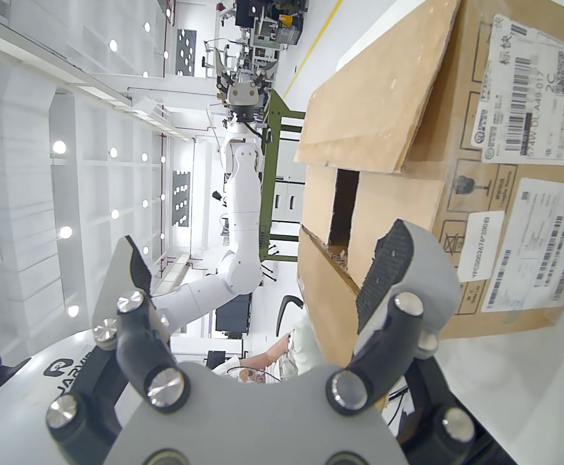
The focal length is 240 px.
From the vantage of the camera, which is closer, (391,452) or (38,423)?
(391,452)

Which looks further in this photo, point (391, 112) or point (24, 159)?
point (24, 159)

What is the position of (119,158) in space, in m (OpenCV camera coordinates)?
(-3.832, -1.724, 5.298)

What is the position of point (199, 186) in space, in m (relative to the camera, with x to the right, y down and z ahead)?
(-2.327, -1.275, 6.504)

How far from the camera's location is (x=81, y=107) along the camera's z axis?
4121mm

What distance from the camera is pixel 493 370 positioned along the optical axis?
0.257m

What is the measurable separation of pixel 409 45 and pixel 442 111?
0.065 meters

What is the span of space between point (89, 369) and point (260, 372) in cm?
109.8

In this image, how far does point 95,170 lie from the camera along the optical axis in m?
4.664

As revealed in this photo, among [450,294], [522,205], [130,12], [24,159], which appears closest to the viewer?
[450,294]

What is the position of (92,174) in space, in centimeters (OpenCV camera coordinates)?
(-393.5, -119.2, 460.8)

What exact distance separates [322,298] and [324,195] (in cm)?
14.8

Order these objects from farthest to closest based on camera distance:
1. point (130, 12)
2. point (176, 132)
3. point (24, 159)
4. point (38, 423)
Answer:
point (176, 132)
point (130, 12)
point (24, 159)
point (38, 423)

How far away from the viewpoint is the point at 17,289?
12.000 feet

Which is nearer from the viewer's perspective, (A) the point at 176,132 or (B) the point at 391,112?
(B) the point at 391,112

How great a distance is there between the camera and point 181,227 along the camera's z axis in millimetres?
6834

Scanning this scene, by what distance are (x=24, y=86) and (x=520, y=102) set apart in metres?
5.875

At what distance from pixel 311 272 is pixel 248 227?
10.73 inches

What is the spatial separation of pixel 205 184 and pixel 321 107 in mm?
6618

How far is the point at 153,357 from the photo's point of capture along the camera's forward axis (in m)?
0.064

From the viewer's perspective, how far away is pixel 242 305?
4.744 m

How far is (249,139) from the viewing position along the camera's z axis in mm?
564

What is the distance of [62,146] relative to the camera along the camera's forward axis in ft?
13.232
